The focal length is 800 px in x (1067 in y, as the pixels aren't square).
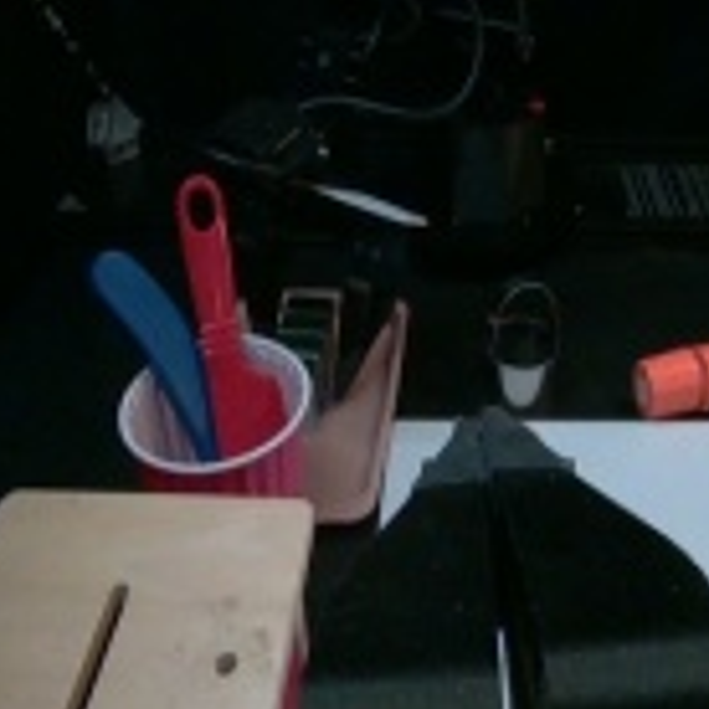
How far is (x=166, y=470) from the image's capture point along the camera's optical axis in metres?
0.384

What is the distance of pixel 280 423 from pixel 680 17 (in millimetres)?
601

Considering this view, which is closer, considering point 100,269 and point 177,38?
point 100,269

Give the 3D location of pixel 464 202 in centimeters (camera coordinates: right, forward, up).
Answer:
(9.8, 69.5, 10.1)

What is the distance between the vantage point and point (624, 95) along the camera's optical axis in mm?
841

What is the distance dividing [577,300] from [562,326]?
3.5 cm

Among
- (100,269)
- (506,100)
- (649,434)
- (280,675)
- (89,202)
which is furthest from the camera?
(89,202)

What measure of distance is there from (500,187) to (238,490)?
382 millimetres

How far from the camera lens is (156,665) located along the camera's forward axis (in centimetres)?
31.0

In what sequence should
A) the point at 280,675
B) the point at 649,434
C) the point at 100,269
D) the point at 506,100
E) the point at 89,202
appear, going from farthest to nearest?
the point at 89,202
the point at 506,100
the point at 649,434
the point at 100,269
the point at 280,675

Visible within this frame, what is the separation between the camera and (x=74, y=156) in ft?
2.803

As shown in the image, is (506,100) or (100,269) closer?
(100,269)

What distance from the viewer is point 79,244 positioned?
779 mm

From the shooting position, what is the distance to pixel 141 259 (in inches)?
29.39

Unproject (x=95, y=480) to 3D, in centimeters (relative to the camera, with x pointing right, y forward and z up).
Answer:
(-16.9, 55.2, -6.2)

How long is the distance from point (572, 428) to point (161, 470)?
28.3 centimetres

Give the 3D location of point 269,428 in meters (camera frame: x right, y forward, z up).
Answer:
(-0.046, 0.453, -0.031)

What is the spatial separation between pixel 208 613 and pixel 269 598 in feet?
0.079

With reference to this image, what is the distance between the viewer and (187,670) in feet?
1.009

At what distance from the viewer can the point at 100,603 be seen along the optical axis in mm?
334

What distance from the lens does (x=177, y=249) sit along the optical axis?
757 millimetres

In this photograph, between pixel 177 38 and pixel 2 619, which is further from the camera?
pixel 177 38

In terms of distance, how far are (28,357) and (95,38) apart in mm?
341
